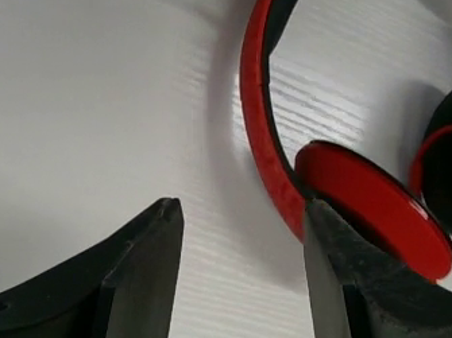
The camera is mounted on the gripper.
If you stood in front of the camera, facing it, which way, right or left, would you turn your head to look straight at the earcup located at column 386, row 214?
Left.
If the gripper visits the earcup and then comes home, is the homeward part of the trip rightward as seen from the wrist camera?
No.
